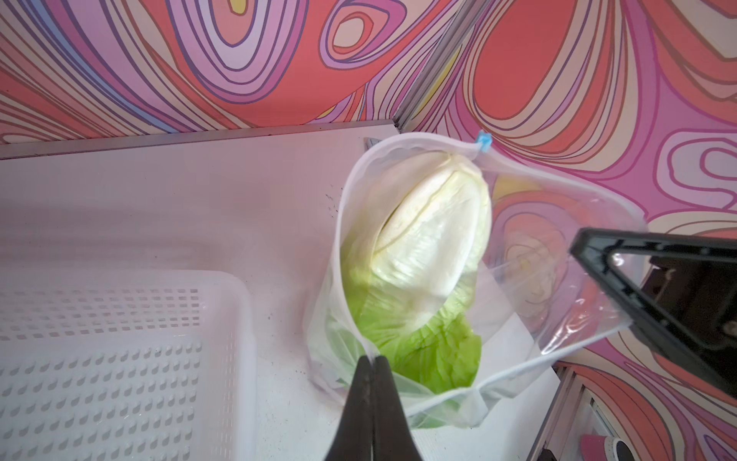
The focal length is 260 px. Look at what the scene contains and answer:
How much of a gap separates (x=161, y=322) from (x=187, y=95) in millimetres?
324

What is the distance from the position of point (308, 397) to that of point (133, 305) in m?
0.222

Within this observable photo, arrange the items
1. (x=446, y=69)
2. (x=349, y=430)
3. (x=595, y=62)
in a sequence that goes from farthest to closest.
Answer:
1. (x=446, y=69)
2. (x=595, y=62)
3. (x=349, y=430)

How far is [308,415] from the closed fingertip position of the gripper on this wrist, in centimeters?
30.5

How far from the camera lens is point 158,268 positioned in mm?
329

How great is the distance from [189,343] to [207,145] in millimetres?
301

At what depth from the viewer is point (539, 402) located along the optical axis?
1.671 ft

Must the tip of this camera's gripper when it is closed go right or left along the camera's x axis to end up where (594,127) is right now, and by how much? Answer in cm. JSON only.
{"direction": "right", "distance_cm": 40.2}

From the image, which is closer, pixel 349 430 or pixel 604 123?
pixel 349 430

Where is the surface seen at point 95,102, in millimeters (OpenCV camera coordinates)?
(-376, -158, 350)

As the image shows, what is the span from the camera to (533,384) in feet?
1.718

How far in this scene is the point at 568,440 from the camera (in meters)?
0.497

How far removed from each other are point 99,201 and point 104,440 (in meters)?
0.260

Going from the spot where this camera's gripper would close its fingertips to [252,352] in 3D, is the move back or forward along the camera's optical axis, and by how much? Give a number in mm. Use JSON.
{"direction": "forward", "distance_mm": 150}

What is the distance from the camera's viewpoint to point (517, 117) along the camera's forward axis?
55.1 centimetres

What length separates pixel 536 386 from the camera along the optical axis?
1.722 ft

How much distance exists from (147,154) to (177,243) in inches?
5.93

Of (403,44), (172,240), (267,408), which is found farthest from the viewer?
(403,44)

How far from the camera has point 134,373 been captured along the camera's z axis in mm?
275

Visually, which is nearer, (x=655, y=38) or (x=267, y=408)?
(x=267, y=408)

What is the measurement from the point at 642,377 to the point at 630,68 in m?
0.535

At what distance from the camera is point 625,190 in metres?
0.452

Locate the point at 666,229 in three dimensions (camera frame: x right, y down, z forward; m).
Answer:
(0.491, 0.005, 0.427)

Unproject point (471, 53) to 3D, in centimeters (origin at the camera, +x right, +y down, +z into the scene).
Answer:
(23.0, -36.9, 58.9)

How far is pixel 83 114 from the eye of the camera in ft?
1.160

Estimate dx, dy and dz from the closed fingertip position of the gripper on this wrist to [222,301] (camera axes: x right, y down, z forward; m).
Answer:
(-0.155, 0.023, 0.176)

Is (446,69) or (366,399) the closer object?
(366,399)
